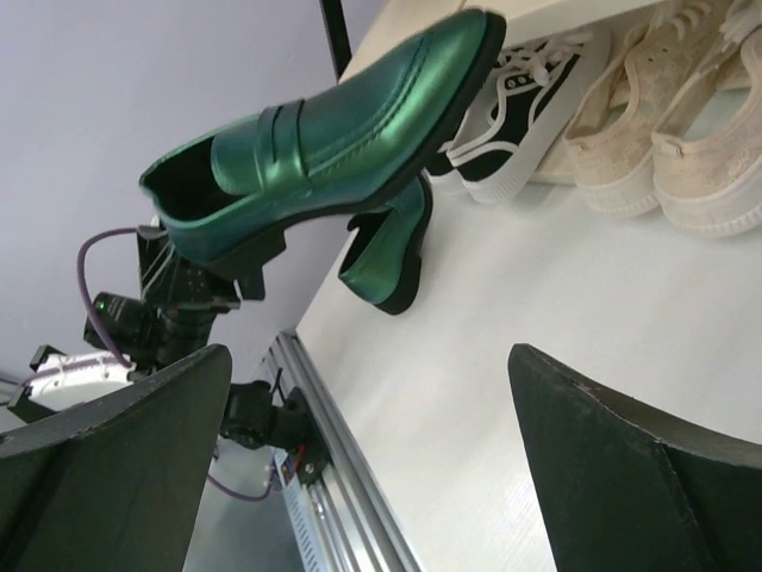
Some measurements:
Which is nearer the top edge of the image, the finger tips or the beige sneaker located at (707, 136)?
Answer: the beige sneaker located at (707, 136)
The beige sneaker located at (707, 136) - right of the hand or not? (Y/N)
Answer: Y
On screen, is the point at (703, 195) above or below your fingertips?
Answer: above
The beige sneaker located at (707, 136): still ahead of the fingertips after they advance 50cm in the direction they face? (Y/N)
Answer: N
